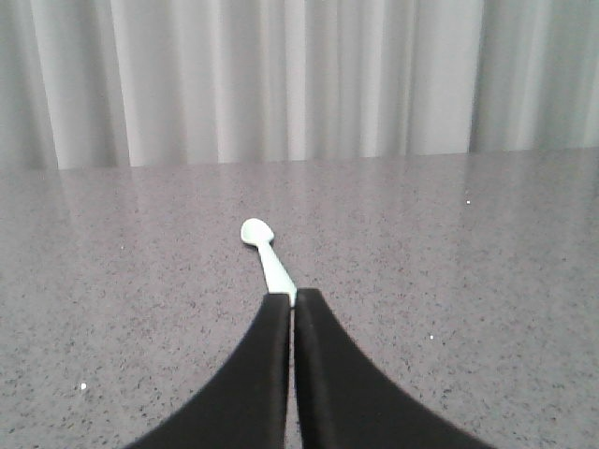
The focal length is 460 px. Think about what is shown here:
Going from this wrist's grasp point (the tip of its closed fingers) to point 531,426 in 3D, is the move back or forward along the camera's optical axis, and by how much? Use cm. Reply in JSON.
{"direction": "forward", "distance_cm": 12.6}

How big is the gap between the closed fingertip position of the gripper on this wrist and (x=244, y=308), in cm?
24.5

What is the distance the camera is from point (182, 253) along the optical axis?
45.2cm

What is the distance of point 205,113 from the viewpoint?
2.537 feet

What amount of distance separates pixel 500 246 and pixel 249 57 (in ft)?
1.598

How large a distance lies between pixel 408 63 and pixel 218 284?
55.4 centimetres

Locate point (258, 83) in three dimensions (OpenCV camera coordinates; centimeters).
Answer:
(-5.0, -20.3, 77.4)

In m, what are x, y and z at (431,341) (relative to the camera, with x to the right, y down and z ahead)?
(0.096, 0.092, 0.315)

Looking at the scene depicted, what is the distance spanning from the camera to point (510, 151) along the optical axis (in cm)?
80.1

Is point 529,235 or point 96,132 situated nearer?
point 529,235

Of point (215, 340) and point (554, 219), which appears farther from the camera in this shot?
point (554, 219)

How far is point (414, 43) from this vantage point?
76.7 cm

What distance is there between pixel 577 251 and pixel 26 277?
50.2cm

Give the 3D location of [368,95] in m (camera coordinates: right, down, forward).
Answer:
(0.130, -0.181, 0.764)

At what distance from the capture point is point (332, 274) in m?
0.405

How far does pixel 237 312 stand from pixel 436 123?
1.884ft

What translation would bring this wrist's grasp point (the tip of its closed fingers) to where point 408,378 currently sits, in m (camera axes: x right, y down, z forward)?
(0.072, 0.074, 0.163)

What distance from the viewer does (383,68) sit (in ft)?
2.442

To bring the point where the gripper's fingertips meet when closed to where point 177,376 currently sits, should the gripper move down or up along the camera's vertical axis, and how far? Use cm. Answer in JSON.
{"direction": "down", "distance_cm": 7.6}

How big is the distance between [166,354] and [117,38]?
54.8 cm

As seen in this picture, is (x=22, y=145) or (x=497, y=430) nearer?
(x=497, y=430)

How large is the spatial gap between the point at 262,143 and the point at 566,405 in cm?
62.7

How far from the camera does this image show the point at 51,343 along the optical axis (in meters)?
0.325

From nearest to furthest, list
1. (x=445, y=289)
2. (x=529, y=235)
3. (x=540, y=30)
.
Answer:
(x=445, y=289)
(x=529, y=235)
(x=540, y=30)

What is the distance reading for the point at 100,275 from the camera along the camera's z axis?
1.366 ft

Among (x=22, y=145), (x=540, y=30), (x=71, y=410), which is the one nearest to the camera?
(x=71, y=410)

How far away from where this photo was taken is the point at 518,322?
33.4 cm
